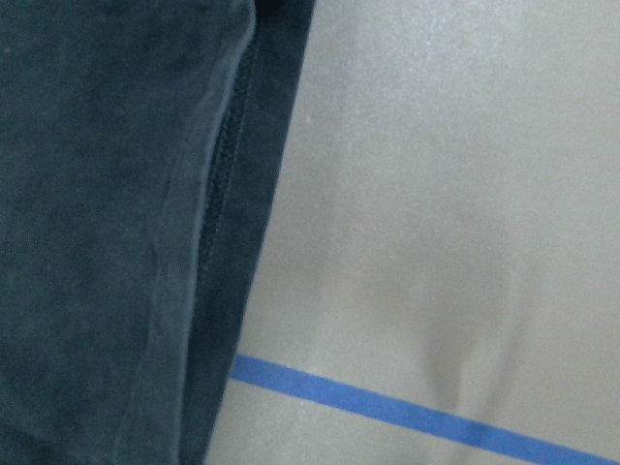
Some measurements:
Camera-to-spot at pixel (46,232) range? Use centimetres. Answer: Depth: 14.1 centimetres.
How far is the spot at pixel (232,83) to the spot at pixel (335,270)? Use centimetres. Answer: I'd say 7.1 centimetres.
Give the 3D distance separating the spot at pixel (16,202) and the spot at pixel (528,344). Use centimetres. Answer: About 18.4 centimetres, straight-line.
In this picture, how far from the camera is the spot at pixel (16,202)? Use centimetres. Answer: Close to 13.7 centimetres.
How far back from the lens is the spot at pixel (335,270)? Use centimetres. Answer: 15.8 centimetres, roughly.
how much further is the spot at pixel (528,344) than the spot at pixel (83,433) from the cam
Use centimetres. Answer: Roughly 2.3 centimetres.
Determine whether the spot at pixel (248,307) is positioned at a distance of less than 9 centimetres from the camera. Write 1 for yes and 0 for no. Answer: 0
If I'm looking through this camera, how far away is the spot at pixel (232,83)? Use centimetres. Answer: 13.6 centimetres from the camera.
